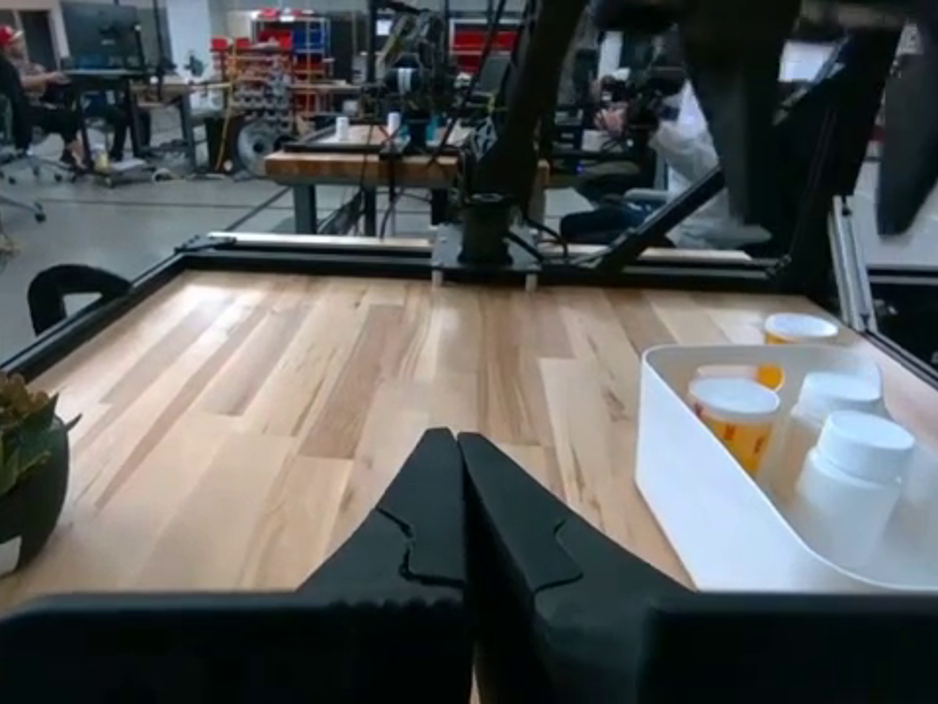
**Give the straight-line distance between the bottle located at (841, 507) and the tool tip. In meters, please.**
0.289 m

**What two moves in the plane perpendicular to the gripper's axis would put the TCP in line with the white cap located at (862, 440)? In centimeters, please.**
right by 20.7 cm and down by 8.4 cm

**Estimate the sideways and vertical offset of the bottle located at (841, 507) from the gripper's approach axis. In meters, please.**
right by 0.203 m and down by 0.119 m

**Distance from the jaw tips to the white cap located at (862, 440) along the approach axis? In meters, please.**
0.171 m

